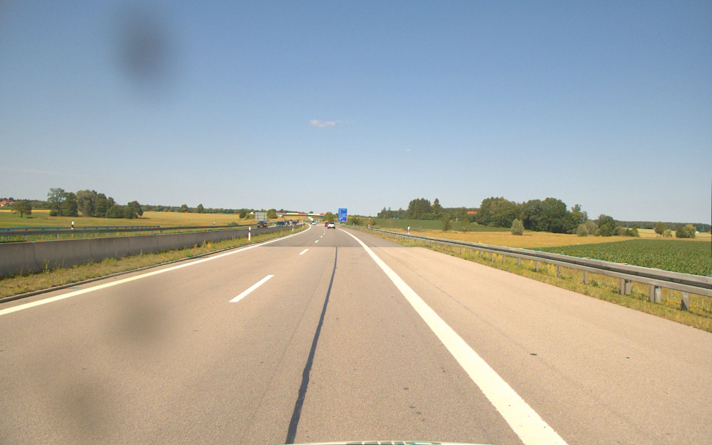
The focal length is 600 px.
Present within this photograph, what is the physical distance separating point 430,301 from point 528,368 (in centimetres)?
560

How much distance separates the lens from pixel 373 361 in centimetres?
679

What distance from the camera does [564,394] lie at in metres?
5.56

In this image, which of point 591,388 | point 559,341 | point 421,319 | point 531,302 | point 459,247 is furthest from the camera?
point 459,247

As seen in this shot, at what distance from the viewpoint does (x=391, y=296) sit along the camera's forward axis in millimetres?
12945

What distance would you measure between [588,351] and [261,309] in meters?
5.79

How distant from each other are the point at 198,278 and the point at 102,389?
11537 millimetres

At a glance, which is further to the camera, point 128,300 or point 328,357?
point 128,300

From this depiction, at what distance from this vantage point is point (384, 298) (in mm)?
12494

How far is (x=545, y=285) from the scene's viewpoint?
602 inches

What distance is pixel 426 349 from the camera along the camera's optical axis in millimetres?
7376

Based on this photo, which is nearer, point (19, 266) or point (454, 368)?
point (454, 368)

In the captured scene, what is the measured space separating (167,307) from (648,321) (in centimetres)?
835

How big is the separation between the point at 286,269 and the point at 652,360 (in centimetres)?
1478

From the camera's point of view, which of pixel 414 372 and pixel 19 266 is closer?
pixel 414 372

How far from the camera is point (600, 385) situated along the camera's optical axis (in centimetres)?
588

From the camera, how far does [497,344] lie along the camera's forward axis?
7.72 meters

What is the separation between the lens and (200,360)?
6.86 meters

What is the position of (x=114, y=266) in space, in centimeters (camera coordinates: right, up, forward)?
(-798, -145, 1932)

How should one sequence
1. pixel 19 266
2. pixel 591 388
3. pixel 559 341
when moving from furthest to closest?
pixel 19 266, pixel 559 341, pixel 591 388

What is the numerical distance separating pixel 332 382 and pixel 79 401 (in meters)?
2.27

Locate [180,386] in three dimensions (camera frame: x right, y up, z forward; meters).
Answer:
(-1.72, -1.51, 5.66)

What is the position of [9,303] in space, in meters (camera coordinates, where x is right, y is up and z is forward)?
(-7.03, -1.61, 11.96)
